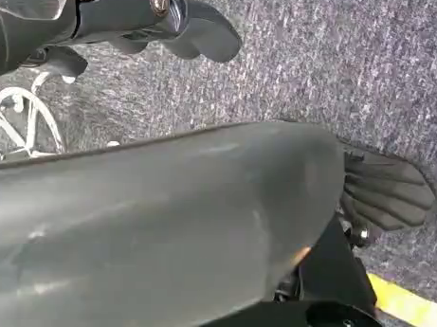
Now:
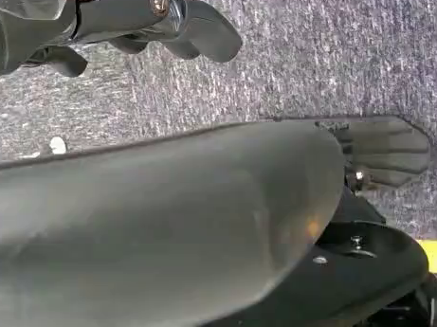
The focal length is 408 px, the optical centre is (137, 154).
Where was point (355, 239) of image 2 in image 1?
[347, 324]
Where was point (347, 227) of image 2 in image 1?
[342, 308]
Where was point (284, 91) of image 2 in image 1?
[315, 100]
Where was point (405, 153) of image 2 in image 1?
[407, 202]
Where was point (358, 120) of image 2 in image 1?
[375, 157]
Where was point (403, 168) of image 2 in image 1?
[399, 216]
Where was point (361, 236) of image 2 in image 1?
[353, 322]
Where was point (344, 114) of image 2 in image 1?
[364, 144]
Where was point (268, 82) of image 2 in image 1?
[301, 86]
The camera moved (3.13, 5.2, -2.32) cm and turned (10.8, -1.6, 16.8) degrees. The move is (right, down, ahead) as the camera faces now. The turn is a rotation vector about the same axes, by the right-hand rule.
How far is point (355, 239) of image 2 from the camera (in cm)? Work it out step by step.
Same point in image 1: (347, 324)
Lens distortion: small
Without the rotation = (347, 324) rotated by (-10.8, 1.6, -16.8) degrees = (438, 345)
Shift in y = 345 - 239 = 106 px
Pixels from centre = 345 - 154 = 191 px
Depth = (focal length · move down - pixels from centre · move ahead) / shift = (408 · 5.2 - 191 · (-2.32)) / 106 = (2121.6 - (-443.12)) / 106 = 2564.72 / 106 = 24.2 cm
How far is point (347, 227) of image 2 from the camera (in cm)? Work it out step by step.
Same point in image 1: (342, 308)
Lens distortion: small
Without the rotation = (342, 308) rotated by (-10.8, 1.6, -16.8) degrees = (425, 329)
Shift in y = 329 - 227 = 102 px
Pixels from centre = 329 - 154 = 175 px
Depth = (focal length · move down - pixels from centre · move ahead) / shift = (408 · 5.2 - 175 · (-2.32)) / 102 = (2121.6 - (-406)) / 102 = 2527.6 / 102 = 24.8 cm
